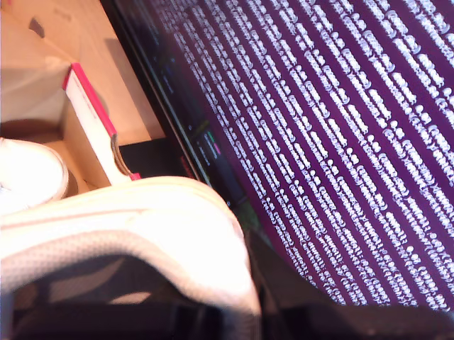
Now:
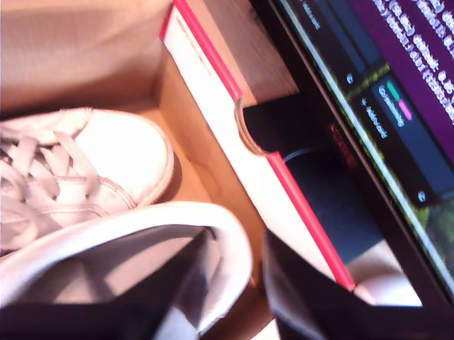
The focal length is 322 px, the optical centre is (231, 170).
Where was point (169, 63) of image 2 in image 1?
[69, 107]
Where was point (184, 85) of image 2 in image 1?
[79, 123]
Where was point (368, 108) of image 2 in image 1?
[200, 146]
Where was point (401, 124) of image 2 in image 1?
[216, 157]
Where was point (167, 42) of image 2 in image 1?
[68, 92]
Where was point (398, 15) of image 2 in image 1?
[210, 92]
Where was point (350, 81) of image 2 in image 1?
[190, 129]
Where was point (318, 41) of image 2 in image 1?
[172, 101]
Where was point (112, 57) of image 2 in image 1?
[22, 100]
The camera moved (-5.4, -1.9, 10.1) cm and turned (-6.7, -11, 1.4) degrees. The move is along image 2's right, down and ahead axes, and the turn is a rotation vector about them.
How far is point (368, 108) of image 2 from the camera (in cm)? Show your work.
Same point in image 1: (200, 146)
Lens distortion: small
Corrected for the turn = (200, 146) rotated by (6.7, 11, -1.4) degrees = (261, 108)
Parallax in x = 261 - 368 = -107 px
Pixels from centre = 261 - 231 = 30 px
Depth = (focal length * move right - pixels from centre * move ahead) / parallax = (322 * (-5.4) - 30 * 10.1) / (-107) = (-1738.8 - 303) / (-107) = -2041.8 / (-107) = 19.1 cm
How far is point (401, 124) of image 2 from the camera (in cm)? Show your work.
Same point in image 1: (216, 157)
Lens distortion: small
Corrected for the turn = (216, 157) rotated by (6.7, 11, -1.4) degrees = (278, 118)
Parallax in x = 278 - 401 = -123 px
Pixels from centre = 278 - 231 = 47 px
Depth = (focal length * move right - pixels from centre * move ahead) / parallax = (322 * (-5.4) - 47 * 10.1) / (-123) = (-1738.8 - 474.7) / (-123) = -2213.5 / (-123) = 18.0 cm
